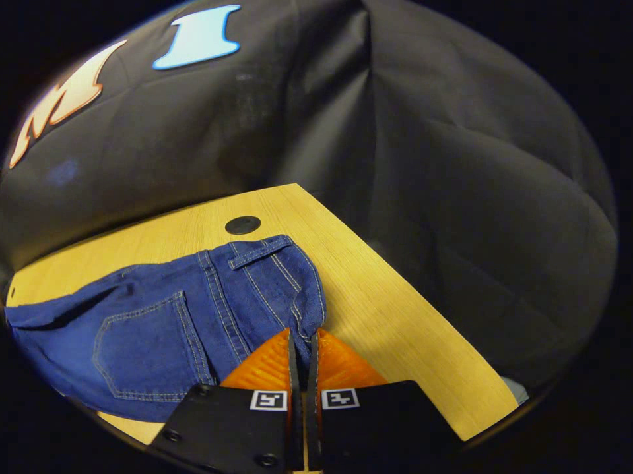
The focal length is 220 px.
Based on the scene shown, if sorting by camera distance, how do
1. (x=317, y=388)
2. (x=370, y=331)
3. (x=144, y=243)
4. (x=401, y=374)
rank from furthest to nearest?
(x=144, y=243) > (x=370, y=331) > (x=401, y=374) > (x=317, y=388)

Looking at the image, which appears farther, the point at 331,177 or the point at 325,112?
the point at 331,177

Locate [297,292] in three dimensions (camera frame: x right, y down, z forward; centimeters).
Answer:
(-1.7, 5.6, 18.1)

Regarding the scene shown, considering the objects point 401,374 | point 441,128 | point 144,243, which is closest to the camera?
point 401,374

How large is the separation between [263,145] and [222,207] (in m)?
0.18

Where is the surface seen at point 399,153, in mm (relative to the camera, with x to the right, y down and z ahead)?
(230, -259, 509)

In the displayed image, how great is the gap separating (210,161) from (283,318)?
36.2 centimetres

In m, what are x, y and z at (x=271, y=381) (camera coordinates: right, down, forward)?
(-0.019, 0.075, 0.074)

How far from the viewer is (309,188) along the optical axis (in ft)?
1.75

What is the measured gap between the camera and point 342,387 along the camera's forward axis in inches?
2.77

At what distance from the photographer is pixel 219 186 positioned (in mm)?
403

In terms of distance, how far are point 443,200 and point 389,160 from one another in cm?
19.7

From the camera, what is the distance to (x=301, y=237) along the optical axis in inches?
11.92

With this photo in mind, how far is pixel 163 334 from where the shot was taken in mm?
130

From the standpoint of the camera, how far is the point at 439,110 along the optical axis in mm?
358

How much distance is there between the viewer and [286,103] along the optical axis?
36.5cm

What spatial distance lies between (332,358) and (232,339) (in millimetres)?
86

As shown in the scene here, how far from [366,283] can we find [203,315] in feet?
0.56

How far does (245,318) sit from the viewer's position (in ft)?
0.52

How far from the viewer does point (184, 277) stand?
0.628 ft

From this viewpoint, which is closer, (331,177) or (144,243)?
(144,243)

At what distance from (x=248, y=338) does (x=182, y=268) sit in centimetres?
12.3

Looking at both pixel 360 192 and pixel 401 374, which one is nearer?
pixel 401 374
